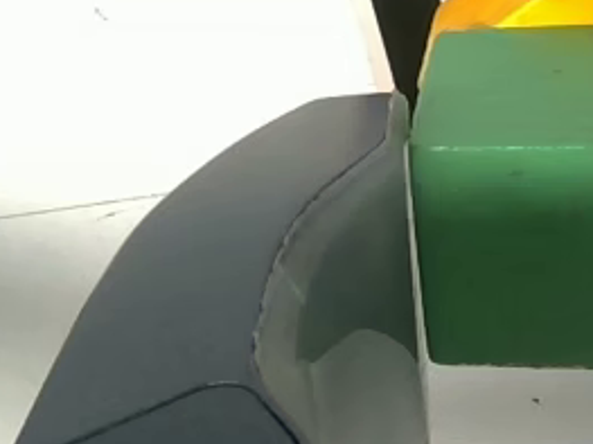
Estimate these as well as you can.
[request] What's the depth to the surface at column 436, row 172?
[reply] Around 0.114 meters.
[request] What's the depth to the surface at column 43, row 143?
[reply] Around 0.285 meters.
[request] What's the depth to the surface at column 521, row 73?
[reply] Around 0.127 meters.
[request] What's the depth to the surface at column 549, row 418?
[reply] Around 0.304 meters.
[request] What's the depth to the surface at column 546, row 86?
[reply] Around 0.121 meters.
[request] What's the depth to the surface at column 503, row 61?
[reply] Around 0.131 meters.
